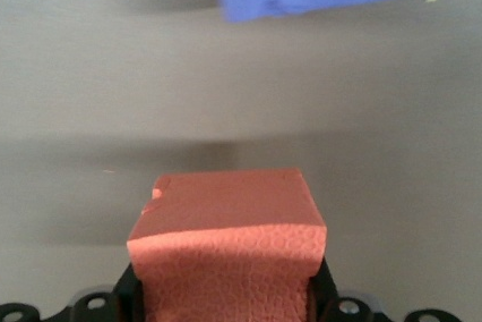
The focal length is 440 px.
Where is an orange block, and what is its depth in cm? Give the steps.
Pixel: (226, 247)
Edge pixels: (143, 281), (313, 274)
Size in the image = √((313 − 143)² + (281 − 274)²) = 170 px
True size ≈ 5.2 cm
Distance from the camera = focal length × true size ÷ size in the image = 440 × 5.2 ÷ 170 = 13.5 cm
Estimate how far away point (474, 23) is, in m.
0.218
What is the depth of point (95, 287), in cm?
25.1
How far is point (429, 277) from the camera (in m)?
0.270
